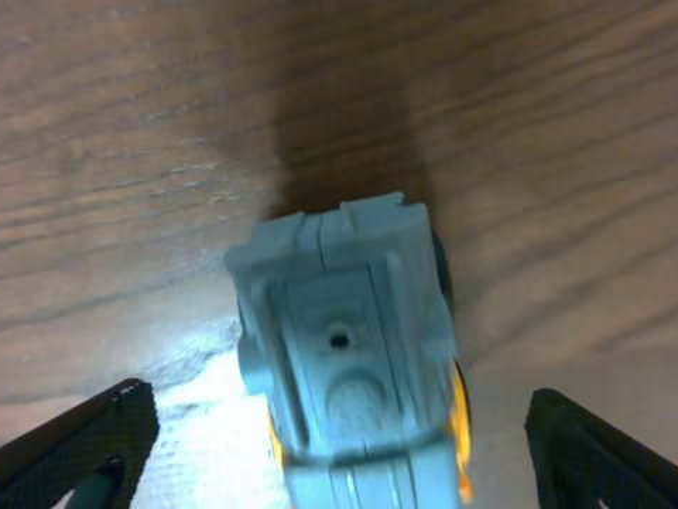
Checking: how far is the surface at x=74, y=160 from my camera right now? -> 154 mm
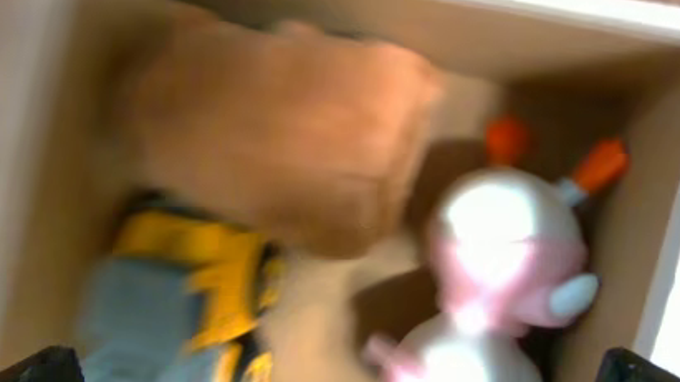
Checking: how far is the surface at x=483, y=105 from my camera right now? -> 223 mm
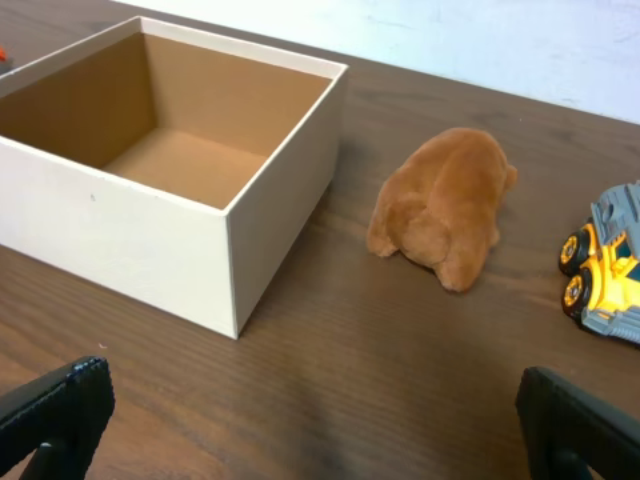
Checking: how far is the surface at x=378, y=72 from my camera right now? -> 562 mm
